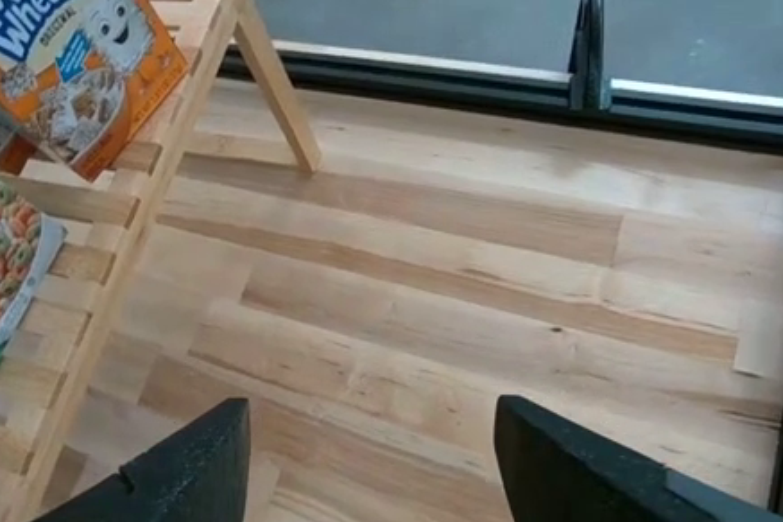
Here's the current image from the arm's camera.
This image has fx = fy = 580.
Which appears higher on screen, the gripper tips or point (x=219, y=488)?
The gripper tips.
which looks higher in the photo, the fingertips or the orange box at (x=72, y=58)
The orange box at (x=72, y=58).
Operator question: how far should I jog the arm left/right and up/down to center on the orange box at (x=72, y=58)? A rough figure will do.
11 centimeters to the left, 7 centimeters up.
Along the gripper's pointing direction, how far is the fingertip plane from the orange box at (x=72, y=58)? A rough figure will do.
15 centimeters.
